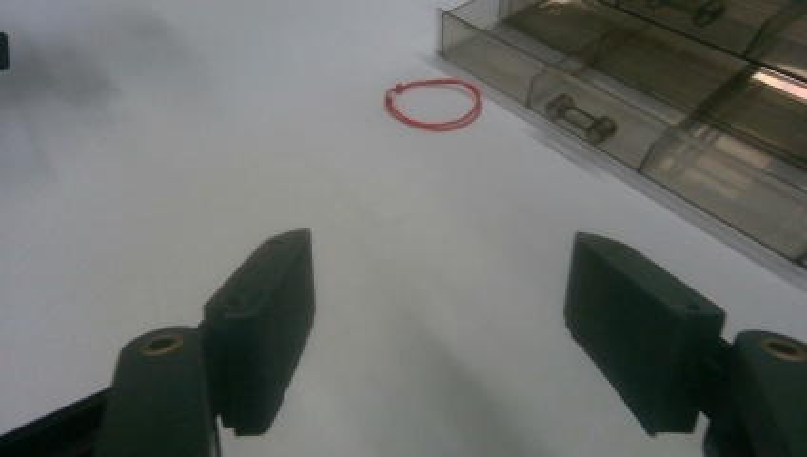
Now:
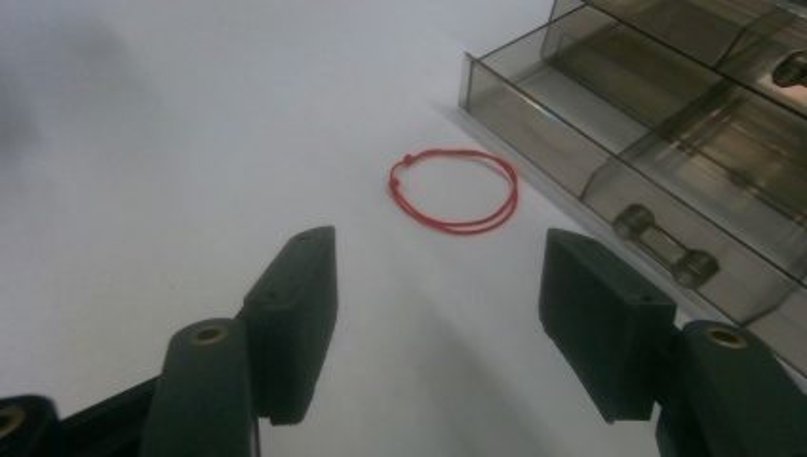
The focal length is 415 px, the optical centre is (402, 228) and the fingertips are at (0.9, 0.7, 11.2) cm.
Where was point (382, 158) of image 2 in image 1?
[378, 88]
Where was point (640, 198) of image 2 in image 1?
[563, 89]
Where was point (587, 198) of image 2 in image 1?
[531, 105]
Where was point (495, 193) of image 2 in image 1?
[466, 105]
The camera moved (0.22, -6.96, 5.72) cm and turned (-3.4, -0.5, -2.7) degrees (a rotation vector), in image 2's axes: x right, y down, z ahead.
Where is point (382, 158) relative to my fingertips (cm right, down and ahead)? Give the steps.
Same point in image 1: (378, 88)
Lens distortion: small
Corrected for the turn = (378, 88) rotated by (3.4, 0.5, 2.7) degrees = (388, 59)
Disparity in y = 59 − 158 = -99 px
Pixels from centre = 59 − 228 = -169 px
Depth = (focal length × move down − pixels from centre × move ahead) ÷ disparity = (415 × (-6.96) − (-169) × 5.72) ÷ (-99) = (-2888.4 − (-966.68)) ÷ (-99) = -1921.72 ÷ (-99) = 19.4 cm
Right of the camera = (x − centre x) × depth ÷ focal length = (382 − 402) × 19.4 ÷ 415 = -0.9 cm
Down from the camera = (y − centre y) × depth ÷ focal length = (158 − 228) × 19.4 ÷ 415 = -3.3 cm
Offset = (right, down, depth) − fingertips = (-0.9, -3.3, 19.4) − (0.9, 0.7, 11.2) = (-1.8, -4.0, 8.2) cm
Between the fingers? no
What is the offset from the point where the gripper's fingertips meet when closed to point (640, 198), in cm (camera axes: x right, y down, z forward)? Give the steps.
Same point in image 1: (563, 89)
Lens distortion: small
Corrected for the turn = (563, 89) rotated by (3.4, 0.5, 2.7) degrees = (578, 69)
Disparity in y = 69 − 198 = -129 px
Pixels from centre = 69 − 228 = -159 px
Depth = (focal length × move down − pixels from centre × move ahead) ÷ disparity = (415 × (-6.96) − (-159) × 5.72) ÷ (-129) = (-2888.4 − (-909.48)) ÷ (-129) = -1978.92 ÷ (-129) = 15.3 cm
Right of the camera = (x − centre x) × depth ÷ focal length = (640 − 402) × 15.3 ÷ 415 = 8.8 cm
Down from the camera = (y − centre y) × depth ÷ focal length = (198 − 228) × 15.3 ÷ 415 = -1.1 cm
Offset = (right, down, depth) − fingertips = (8.8, -1.1, 15.3) − (0.9, 0.7, 11.2) = (7.9, -1.8, 4.1) cm
Between the fingers? no
